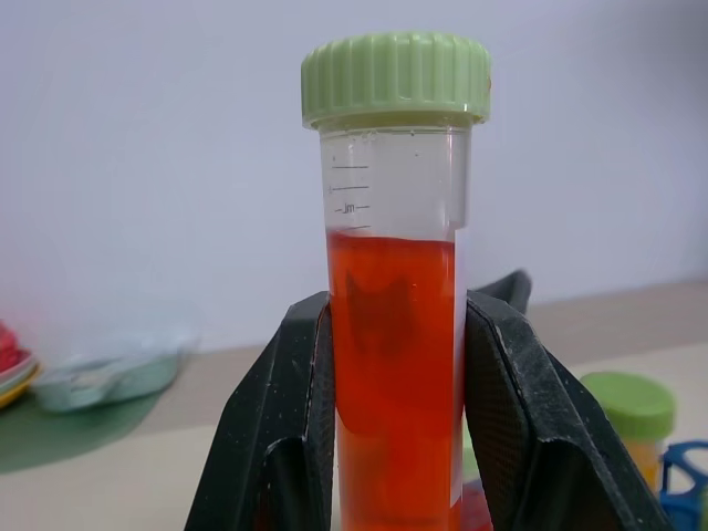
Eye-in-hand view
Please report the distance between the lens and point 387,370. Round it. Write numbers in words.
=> Eight centimetres
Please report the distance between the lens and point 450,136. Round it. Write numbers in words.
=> Seven centimetres
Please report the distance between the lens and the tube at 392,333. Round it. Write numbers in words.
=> Eight centimetres
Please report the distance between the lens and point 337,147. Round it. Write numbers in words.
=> Eight centimetres
